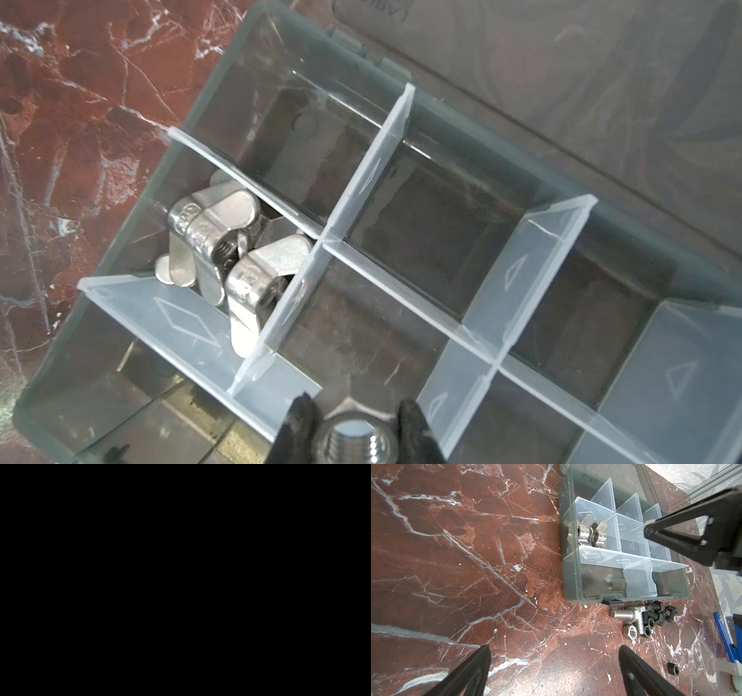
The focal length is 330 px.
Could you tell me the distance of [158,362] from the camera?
177mm

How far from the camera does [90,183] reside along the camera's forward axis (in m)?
0.18

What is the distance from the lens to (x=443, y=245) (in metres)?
0.17

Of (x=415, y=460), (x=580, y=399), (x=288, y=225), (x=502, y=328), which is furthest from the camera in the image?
(x=580, y=399)

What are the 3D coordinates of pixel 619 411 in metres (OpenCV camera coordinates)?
(0.110, 0.075, 0.157)

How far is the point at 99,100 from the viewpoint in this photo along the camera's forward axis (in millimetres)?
186

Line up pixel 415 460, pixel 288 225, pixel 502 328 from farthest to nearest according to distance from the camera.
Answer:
1. pixel 288 225
2. pixel 502 328
3. pixel 415 460

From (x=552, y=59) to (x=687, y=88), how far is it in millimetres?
66

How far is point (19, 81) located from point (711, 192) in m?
0.38

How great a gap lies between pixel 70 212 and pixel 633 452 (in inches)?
11.15

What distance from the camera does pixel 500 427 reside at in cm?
17.0

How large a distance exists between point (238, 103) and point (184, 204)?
5.1 centimetres

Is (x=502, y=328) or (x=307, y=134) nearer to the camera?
(x=502, y=328)

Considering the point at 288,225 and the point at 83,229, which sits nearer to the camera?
the point at 288,225

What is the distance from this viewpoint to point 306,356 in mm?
174

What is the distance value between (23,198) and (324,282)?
0.613 feet

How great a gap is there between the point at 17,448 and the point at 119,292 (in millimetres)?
142

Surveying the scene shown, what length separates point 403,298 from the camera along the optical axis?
0.392 feet

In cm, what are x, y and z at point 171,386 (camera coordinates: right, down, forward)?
(-10.9, 7.8, 17.7)

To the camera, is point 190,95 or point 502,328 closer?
point 502,328

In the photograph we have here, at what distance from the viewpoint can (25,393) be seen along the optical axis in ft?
0.43

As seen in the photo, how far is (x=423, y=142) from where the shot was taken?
171 mm

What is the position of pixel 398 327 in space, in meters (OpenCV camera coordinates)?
(0.014, 0.046, 0.174)
